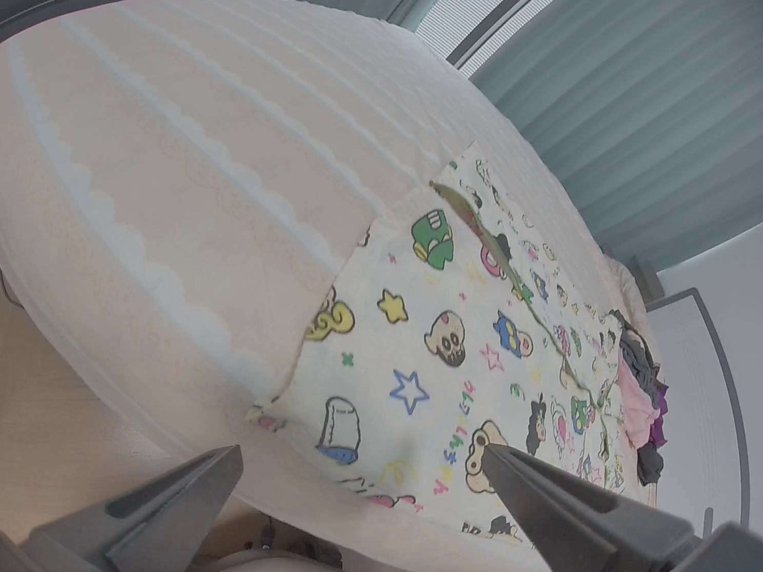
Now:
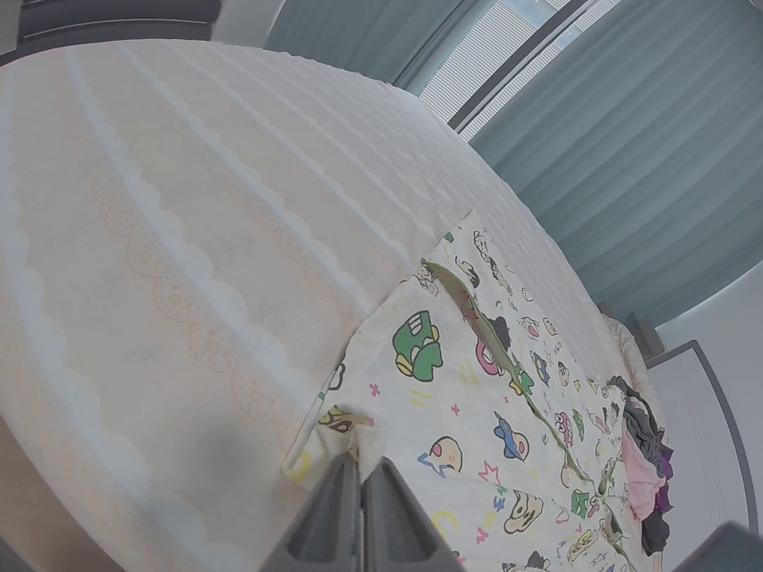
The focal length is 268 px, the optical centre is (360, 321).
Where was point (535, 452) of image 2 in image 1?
[536, 351]
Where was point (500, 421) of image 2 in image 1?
[502, 317]
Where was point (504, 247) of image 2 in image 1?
[505, 178]
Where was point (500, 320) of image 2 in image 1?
[502, 237]
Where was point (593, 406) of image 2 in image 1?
[590, 329]
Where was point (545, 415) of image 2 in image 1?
[544, 322]
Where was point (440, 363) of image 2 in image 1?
[451, 258]
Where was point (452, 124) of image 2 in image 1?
[451, 60]
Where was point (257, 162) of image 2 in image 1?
[279, 98]
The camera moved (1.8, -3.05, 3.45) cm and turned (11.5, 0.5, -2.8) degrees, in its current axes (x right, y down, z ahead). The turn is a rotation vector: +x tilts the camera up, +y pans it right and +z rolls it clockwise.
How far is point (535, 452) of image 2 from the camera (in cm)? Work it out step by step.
Same point in image 1: (536, 351)
Lens distortion: too large to triangulate
Depth: about 20.5 cm
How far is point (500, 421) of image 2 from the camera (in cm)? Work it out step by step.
Same point in image 1: (502, 317)
Lens distortion: too large to triangulate
Depth: about 19.1 cm
